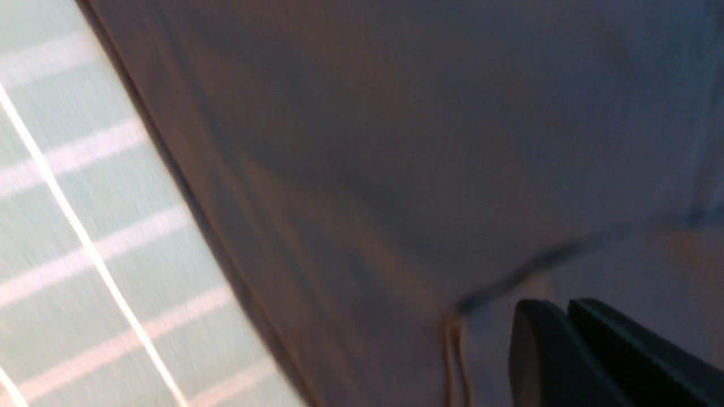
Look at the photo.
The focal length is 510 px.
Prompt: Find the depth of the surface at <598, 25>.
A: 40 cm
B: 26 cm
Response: B

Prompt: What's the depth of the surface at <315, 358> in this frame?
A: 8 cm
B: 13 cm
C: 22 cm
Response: C

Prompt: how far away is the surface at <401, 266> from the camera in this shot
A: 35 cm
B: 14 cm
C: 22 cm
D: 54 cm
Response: C

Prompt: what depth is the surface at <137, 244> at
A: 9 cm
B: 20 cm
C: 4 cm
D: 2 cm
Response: B

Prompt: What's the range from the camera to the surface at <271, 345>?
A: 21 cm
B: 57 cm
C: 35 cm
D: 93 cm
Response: A

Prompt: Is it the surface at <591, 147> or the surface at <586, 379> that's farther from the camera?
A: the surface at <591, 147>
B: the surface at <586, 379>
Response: A

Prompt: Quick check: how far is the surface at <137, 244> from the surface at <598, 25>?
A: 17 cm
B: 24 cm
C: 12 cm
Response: B

